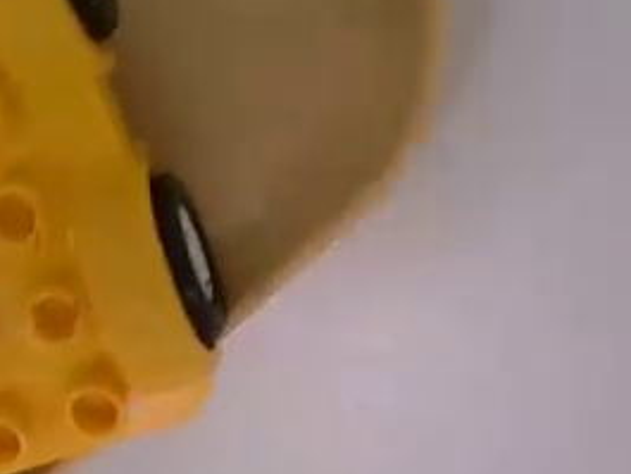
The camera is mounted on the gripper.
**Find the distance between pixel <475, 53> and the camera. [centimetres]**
16 centimeters

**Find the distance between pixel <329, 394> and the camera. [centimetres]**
17 centimeters

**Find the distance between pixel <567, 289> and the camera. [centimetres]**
17 centimeters

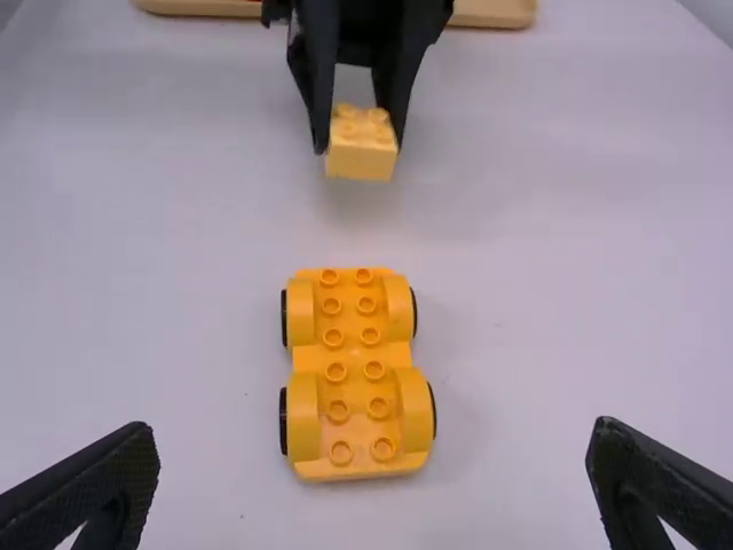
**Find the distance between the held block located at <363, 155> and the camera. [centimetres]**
21 centimeters

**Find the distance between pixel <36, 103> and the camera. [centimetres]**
30 centimeters

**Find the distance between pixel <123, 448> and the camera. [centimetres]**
8 centimeters

